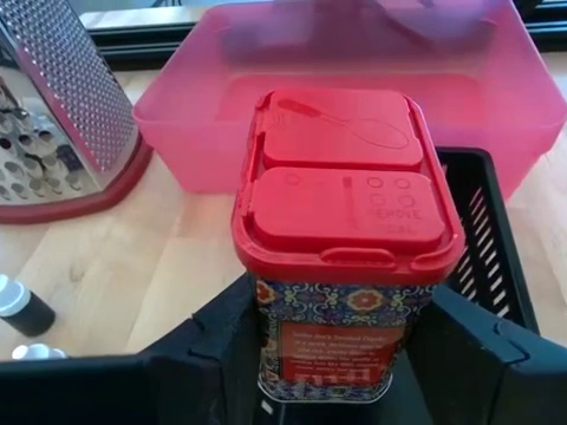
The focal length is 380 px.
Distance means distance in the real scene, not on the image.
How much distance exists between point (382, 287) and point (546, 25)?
416 millimetres

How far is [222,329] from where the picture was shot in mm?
71

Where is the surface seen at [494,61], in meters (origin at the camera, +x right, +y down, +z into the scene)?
(0.165, -0.118, 0.292)

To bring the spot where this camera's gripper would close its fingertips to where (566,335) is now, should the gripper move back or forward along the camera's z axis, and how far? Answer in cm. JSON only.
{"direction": "forward", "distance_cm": 7.1}

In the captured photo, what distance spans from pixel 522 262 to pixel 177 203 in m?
0.224

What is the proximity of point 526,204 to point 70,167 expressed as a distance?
0.301m

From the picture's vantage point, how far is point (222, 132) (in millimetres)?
231

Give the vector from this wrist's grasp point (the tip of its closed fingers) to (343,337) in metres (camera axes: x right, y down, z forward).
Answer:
(0.000, 0.009, -0.021)

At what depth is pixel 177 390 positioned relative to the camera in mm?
47

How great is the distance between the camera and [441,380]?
0.080 metres

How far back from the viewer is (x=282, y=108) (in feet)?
0.299

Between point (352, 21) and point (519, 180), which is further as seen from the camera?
point (352, 21)

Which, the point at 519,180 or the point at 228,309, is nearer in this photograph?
the point at 228,309

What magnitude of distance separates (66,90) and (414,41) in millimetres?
278

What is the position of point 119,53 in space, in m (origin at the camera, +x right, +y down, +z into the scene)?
(-0.178, -0.173, 0.421)

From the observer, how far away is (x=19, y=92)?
22.6 cm

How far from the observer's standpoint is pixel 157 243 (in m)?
0.254

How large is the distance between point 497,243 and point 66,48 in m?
0.268

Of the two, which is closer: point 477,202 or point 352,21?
point 477,202

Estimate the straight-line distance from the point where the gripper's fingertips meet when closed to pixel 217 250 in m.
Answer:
0.145

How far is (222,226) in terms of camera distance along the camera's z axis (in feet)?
0.845

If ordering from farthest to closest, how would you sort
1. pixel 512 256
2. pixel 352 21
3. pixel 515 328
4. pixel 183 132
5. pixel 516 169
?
1. pixel 352 21
2. pixel 183 132
3. pixel 516 169
4. pixel 512 256
5. pixel 515 328

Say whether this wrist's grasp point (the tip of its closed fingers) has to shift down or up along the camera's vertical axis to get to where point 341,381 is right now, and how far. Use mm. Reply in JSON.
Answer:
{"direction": "down", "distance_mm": 28}

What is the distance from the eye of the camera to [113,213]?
27.9 centimetres

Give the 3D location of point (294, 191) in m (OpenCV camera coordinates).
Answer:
(0.002, -0.004, 0.073)

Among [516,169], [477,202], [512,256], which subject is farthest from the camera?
[516,169]

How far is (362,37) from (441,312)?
0.322 m
